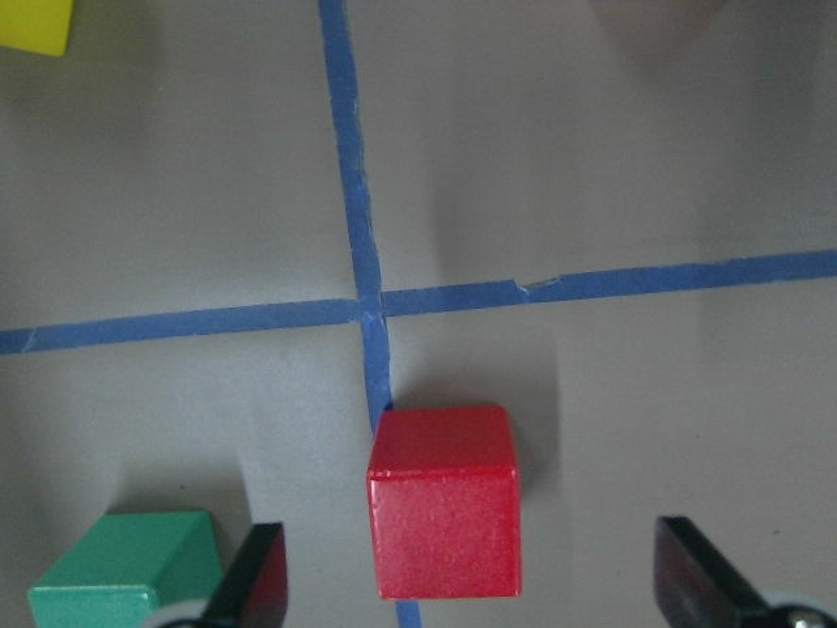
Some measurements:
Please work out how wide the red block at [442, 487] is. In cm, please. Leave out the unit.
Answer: 4.8
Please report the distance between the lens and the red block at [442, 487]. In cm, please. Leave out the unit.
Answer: 19.3
